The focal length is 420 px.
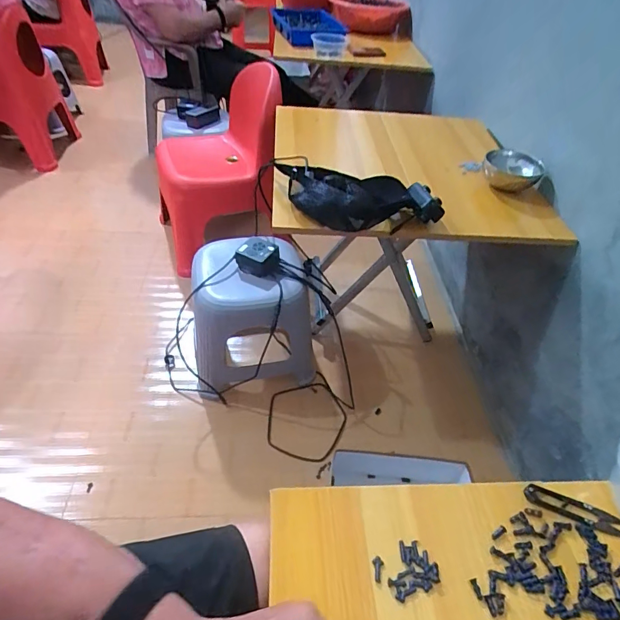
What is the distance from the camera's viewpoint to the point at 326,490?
17.18 inches

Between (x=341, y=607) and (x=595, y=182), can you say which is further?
(x=595, y=182)

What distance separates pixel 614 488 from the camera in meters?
0.446

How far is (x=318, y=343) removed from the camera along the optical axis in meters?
1.241

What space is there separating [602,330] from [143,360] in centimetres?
110.2

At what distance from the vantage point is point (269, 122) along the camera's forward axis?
1.493 meters

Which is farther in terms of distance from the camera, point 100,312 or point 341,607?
point 100,312

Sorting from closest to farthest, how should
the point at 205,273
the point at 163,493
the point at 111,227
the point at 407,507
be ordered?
the point at 407,507, the point at 163,493, the point at 205,273, the point at 111,227

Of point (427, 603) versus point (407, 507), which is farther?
point (407, 507)

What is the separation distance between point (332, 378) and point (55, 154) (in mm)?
1989

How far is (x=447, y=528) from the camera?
0.414 meters

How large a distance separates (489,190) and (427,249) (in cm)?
55.2

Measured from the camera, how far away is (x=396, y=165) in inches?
52.93

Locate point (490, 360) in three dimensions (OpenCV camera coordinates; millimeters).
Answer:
(494, 139, 1146)

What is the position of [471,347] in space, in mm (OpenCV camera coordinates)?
(475, 111, 1233)

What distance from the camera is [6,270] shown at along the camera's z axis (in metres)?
1.500

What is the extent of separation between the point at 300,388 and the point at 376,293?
1.549 feet

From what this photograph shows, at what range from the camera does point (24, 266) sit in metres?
1.508

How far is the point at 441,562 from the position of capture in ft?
1.291

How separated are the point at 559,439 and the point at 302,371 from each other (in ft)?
1.959

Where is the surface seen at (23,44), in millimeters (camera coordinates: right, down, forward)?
(-1295, -1200, 1897)

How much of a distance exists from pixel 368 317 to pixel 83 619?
1.161m

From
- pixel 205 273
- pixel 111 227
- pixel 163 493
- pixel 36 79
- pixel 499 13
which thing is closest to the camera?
pixel 163 493
